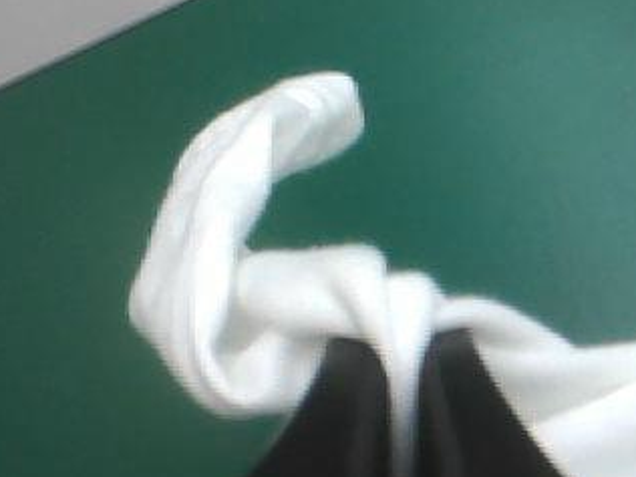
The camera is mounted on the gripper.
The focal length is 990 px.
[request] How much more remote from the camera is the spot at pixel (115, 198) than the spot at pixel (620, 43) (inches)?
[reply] 2.8 inches
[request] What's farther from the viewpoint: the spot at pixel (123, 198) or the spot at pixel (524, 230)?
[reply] the spot at pixel (123, 198)
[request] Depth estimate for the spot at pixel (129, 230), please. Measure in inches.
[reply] 17.7 inches
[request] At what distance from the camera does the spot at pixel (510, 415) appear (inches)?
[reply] 3.7 inches
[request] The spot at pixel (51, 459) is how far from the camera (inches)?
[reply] 16.6 inches
